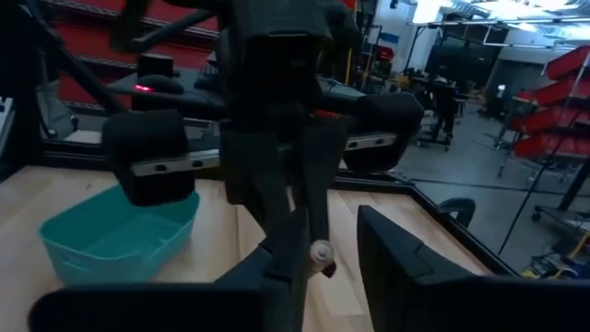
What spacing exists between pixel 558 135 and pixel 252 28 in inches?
171.99

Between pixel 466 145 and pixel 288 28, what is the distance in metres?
5.74

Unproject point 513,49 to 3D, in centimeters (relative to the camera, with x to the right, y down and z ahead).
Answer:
(328.9, -179.6, 451.0)

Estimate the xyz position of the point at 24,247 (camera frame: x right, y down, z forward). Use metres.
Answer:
(-0.301, 0.088, 0.326)

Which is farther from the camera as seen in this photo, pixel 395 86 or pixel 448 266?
pixel 395 86

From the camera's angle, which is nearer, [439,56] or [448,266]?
[448,266]

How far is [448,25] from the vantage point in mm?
4718

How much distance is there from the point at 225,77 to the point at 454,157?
479.8cm

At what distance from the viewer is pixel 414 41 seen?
4910 mm

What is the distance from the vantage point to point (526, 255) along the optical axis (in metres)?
2.21

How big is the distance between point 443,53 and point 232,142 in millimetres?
5533

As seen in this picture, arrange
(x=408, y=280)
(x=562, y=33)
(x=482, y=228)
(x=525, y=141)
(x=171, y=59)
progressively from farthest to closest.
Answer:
(x=562, y=33) > (x=525, y=141) > (x=482, y=228) > (x=171, y=59) > (x=408, y=280)

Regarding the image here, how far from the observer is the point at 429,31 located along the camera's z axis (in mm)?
4817

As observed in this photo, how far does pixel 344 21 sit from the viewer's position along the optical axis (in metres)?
0.18

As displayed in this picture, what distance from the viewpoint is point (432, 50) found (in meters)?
4.84

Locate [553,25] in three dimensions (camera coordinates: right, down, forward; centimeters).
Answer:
(374.6, -208.0, 434.7)

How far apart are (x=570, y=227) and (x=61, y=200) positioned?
3456mm

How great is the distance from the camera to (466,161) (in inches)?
168.79

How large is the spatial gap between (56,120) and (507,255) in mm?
3638

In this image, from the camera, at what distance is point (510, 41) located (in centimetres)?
453.8

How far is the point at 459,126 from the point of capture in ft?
16.17

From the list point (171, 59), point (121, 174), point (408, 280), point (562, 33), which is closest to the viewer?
point (408, 280)

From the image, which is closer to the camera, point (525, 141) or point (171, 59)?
point (171, 59)
